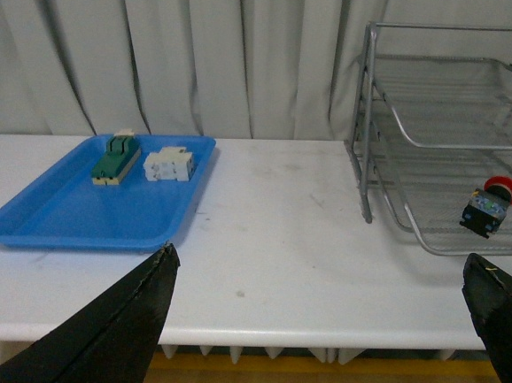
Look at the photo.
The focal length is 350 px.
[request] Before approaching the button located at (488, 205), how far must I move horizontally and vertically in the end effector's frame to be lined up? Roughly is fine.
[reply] 21 centimetres right, 15 centimetres down
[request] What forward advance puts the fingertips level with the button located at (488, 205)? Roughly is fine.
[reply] 23 centimetres
